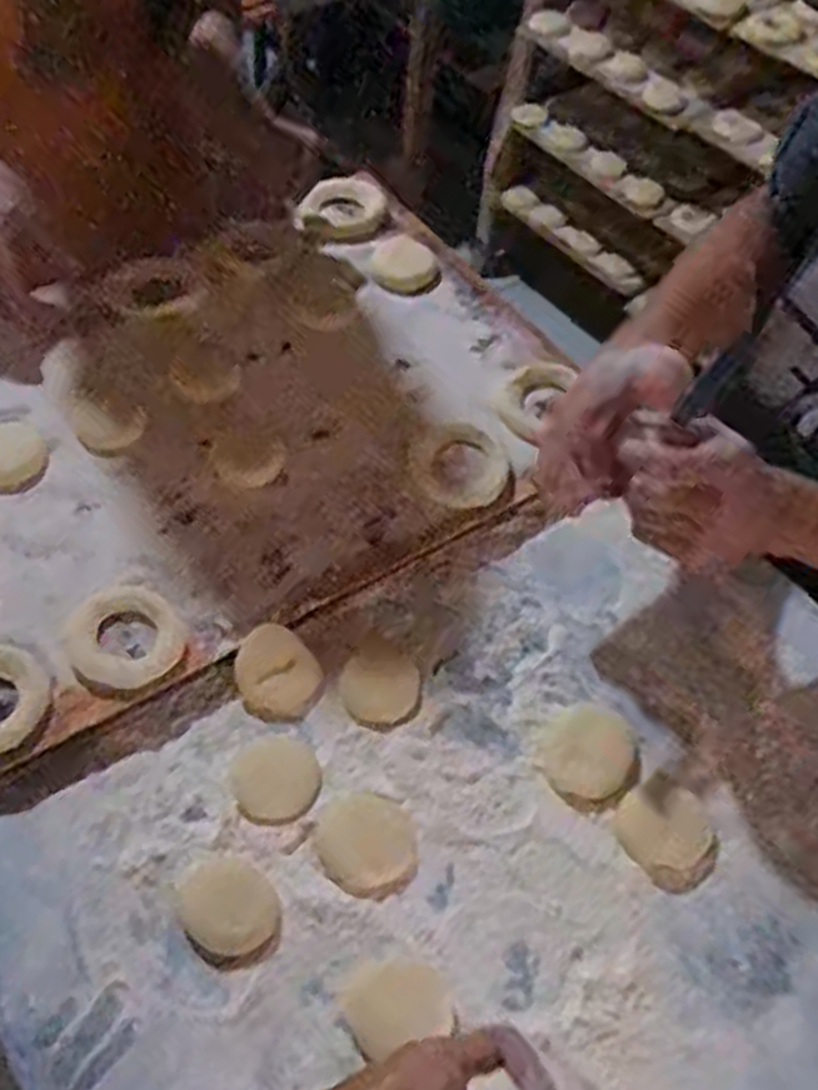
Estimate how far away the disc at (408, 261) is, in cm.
87.4
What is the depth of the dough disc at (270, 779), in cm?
61.3
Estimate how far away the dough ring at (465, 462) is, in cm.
73.5
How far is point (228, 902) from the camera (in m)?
0.559
